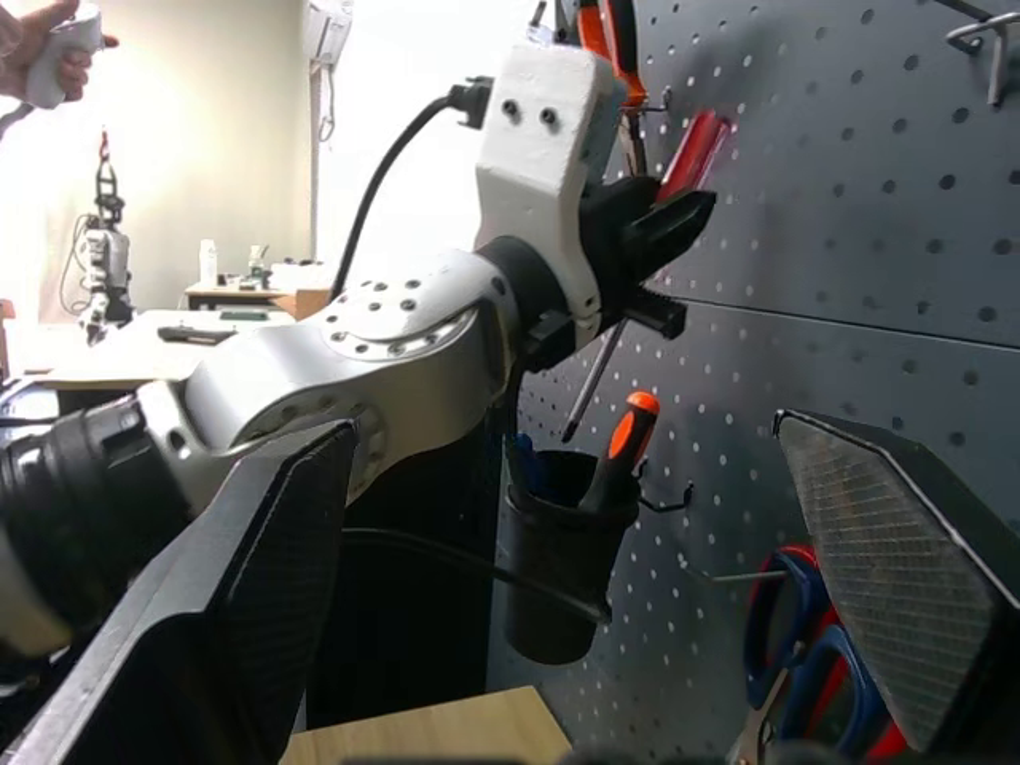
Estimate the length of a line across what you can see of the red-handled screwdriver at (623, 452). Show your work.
Physical span ~ 8.1 cm
Opposite edges: (596, 512), (650, 394)
Span in pixels = sqrt((650 - 596)**2 + (512 - 394)**2) = 130 px
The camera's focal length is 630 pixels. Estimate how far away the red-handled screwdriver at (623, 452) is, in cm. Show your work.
Depth = focal length * physical span / span in pixels = 630 * 8.1 / 130 = 39.3 cm
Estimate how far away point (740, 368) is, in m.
0.34
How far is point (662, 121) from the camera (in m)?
0.40
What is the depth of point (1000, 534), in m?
0.07
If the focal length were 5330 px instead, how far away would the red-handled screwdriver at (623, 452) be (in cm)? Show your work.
Depth = focal length * physical span / span in pixels = 5330 * 8.1 / 130 = 332.1 cm
